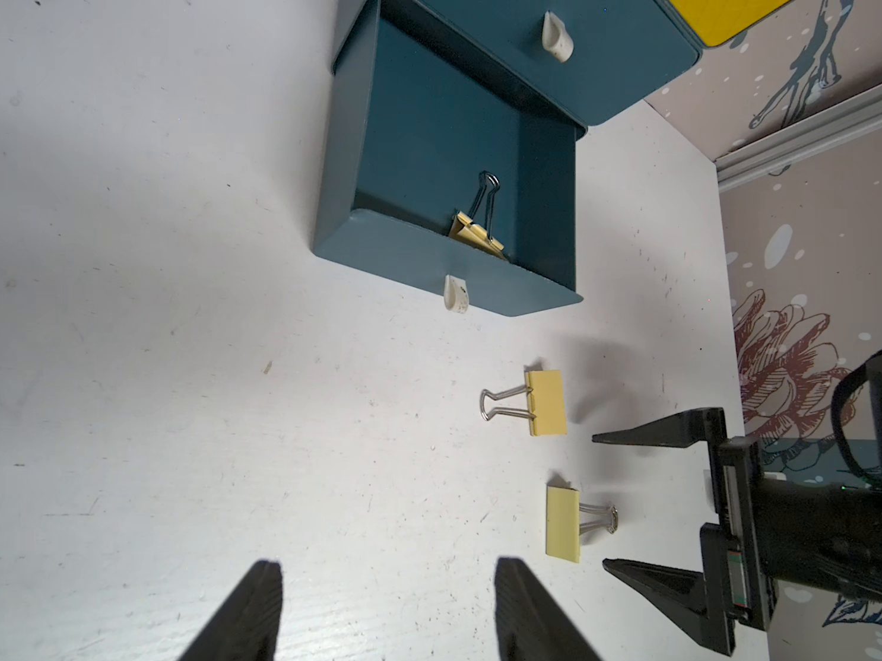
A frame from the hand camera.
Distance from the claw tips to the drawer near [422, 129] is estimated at 0.305 meters.
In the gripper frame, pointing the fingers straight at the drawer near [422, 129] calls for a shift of 0.026 meters to the right and 0.089 meters up.
